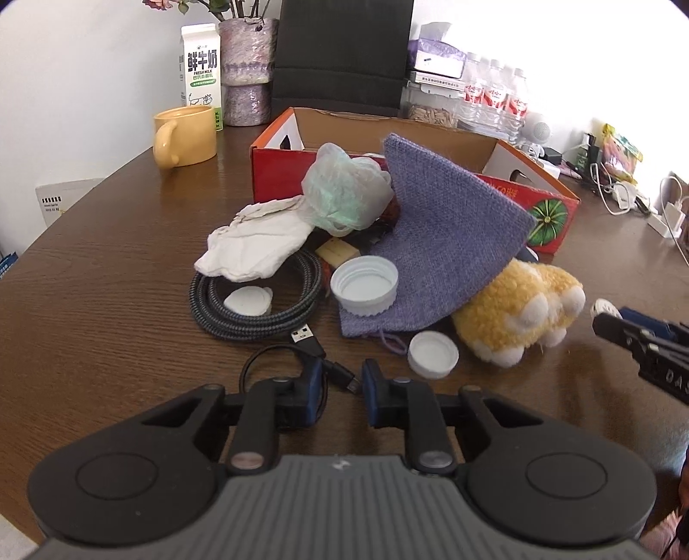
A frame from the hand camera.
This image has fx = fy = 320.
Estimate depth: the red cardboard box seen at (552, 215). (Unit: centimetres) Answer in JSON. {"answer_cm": 27.2}
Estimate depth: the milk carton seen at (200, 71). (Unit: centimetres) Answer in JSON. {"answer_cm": 45.9}
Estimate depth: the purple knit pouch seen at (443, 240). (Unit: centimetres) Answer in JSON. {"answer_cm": 19.0}
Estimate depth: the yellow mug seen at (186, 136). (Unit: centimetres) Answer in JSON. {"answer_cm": 37.0}
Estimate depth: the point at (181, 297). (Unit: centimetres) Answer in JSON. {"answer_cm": 20.7}
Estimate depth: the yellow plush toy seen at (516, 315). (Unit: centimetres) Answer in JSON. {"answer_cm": 15.3}
